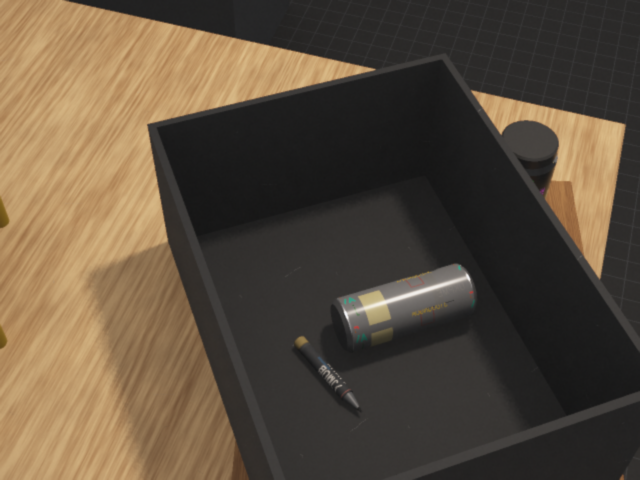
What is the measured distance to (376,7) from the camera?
241.3 centimetres

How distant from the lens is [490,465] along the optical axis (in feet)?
2.241

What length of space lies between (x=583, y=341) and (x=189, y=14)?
1463mm

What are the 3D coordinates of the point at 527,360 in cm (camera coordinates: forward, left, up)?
(90.7, -19.9, -11.5)

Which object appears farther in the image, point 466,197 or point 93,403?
point 466,197

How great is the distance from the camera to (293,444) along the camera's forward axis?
2.784ft

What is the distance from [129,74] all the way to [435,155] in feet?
1.322

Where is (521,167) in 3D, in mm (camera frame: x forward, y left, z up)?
(837, -178, 64)

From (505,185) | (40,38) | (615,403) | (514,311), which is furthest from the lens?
(40,38)

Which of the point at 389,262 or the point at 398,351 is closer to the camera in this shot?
the point at 398,351

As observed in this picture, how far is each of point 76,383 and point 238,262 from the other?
202mm

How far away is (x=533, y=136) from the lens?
3.007ft

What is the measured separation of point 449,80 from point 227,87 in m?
0.329

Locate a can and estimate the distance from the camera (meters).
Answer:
(403, 307), 0.884 meters

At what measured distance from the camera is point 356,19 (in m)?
2.381

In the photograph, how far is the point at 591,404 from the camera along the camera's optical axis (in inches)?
32.15

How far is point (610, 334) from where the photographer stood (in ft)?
2.470

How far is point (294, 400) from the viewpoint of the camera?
0.876 metres
